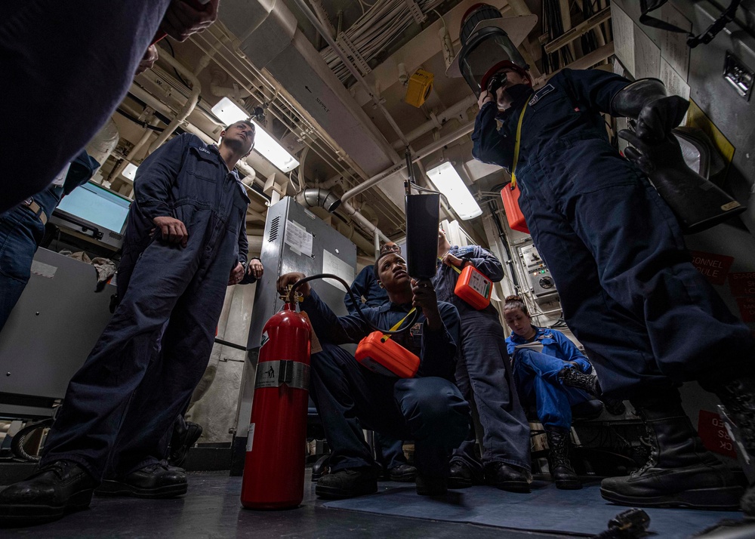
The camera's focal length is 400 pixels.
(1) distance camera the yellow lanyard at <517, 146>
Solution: 150 cm
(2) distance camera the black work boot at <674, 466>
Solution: 96 cm
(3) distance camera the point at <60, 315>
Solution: 187 cm
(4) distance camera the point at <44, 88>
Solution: 56 cm
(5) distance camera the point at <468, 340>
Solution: 193 cm
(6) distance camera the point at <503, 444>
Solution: 157 cm
